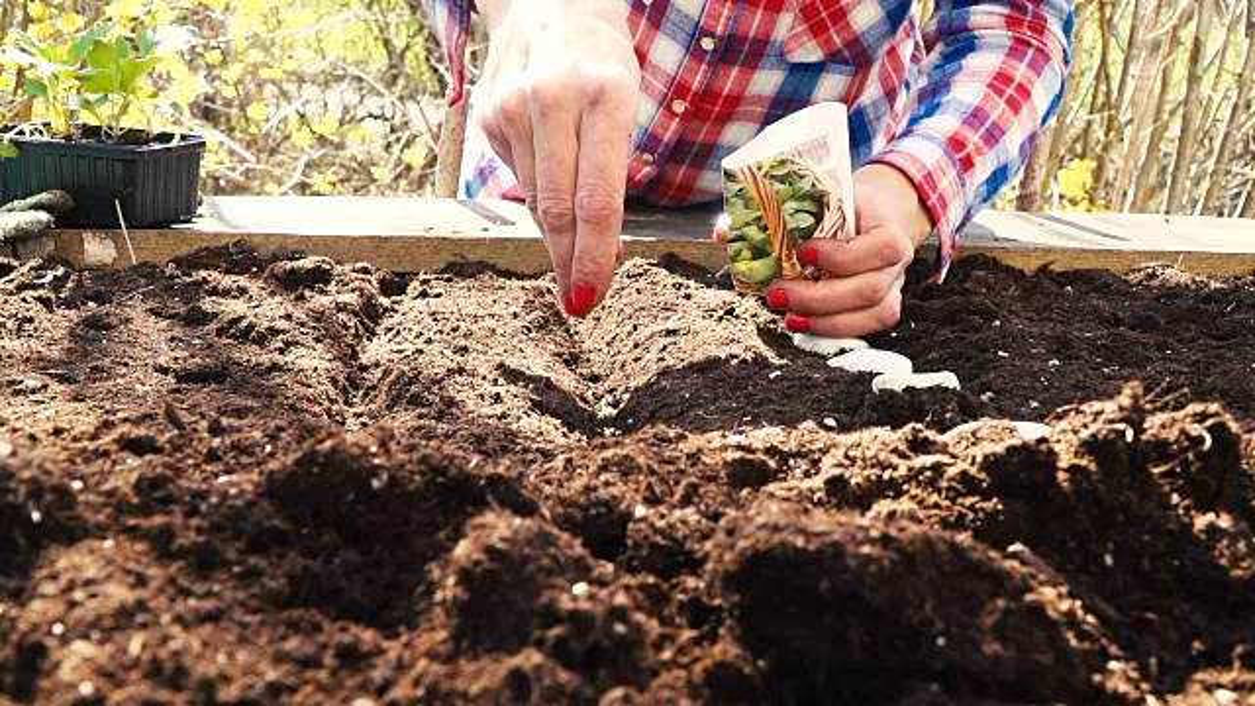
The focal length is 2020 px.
Which one is less deep in the scene, the paper seed packet near (x=787, y=197) or the point at (x=887, y=99)? Reply in plain English.
=> The paper seed packet near (x=787, y=197), by the look of it.
How far does the point at (x=785, y=326) lie from the point of view of this shot? A rough figure will do. Tell me briefly.
=> 111 centimetres.
Given 200 centimetres, is the shirt cuff near (x=934, y=187) nearer the camera than that? Return a boolean.
=> True
Where along the depth axis is the point at (x=667, y=473), counting from the camera? A rough figure will do. Tell me briefly.
=> Maybe 82 centimetres.
Could you estimate how far the point at (x=1030, y=530) is from the camera? A rough figure will do. Tell me briefly.
=> Roughly 79 centimetres.
